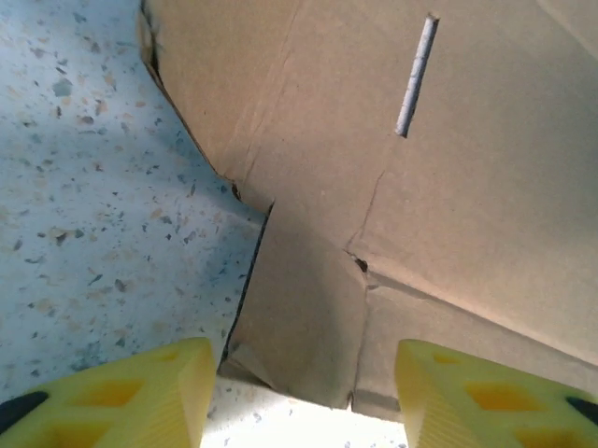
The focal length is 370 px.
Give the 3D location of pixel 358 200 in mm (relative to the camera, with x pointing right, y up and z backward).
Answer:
(21, 8, -129)

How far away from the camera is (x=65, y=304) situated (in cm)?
9.1

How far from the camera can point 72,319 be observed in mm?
91

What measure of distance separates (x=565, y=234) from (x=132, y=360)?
0.652 feet

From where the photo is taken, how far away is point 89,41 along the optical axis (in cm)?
9.8

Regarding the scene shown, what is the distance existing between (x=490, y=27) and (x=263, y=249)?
0.152 metres

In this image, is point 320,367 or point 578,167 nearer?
point 320,367

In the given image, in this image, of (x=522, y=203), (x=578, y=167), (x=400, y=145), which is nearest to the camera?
(x=400, y=145)

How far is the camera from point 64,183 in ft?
0.305

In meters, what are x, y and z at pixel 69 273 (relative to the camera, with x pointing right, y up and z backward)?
(-0.059, -0.013, -0.092)

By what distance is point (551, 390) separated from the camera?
0.064 m

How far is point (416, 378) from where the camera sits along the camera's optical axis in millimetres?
77

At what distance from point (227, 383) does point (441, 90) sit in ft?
0.453

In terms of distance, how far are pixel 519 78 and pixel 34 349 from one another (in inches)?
8.52

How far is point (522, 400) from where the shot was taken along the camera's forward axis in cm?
6.4

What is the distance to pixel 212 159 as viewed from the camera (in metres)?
0.108

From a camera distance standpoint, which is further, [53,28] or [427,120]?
[427,120]
